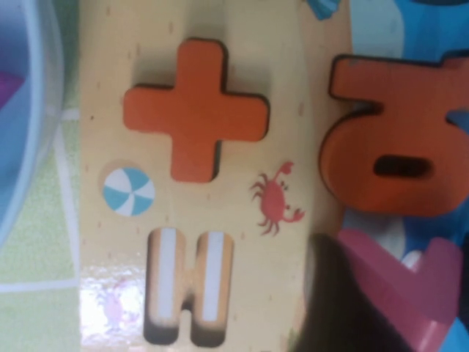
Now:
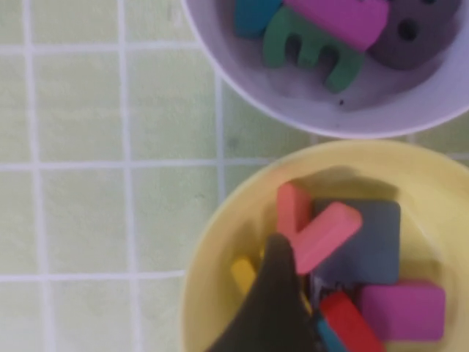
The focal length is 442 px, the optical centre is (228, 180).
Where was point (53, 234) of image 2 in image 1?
out of view
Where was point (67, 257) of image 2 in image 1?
out of view
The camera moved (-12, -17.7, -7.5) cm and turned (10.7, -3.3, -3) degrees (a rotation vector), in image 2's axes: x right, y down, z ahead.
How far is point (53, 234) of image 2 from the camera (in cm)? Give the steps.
Same point in image 1: out of view, so can't triangulate
Depth by eye ~ 19.8 cm
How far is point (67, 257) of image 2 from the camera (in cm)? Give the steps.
Same point in image 1: out of view, so can't triangulate
Depth by eye ~ 19.8 cm
